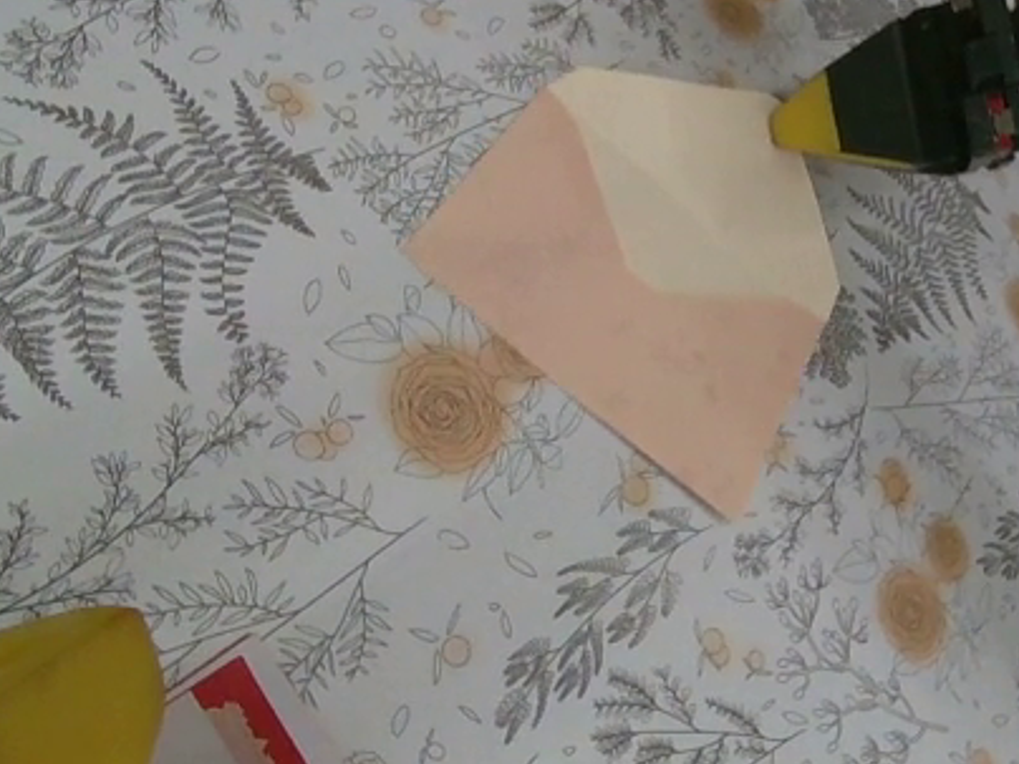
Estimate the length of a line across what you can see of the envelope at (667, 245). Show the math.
Real span ≈ 16.4 cm
Edge pixels: (517, 117), (805, 362)
Span in the image = √((805 − 517)² + (362 − 117)²) = 378 px
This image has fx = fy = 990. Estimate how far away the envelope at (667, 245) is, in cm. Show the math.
Distance from the camera = focal length × real span ÷ span in the image = 990 × 16.4 ÷ 378 = 43.0 cm
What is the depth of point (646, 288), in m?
0.401
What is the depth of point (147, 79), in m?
0.319
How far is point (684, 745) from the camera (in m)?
0.330
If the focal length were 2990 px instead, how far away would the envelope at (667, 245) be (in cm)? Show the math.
Distance from the camera = focal length × real span ÷ span in the image = 2990 × 16.4 ÷ 378 = 129.7 cm
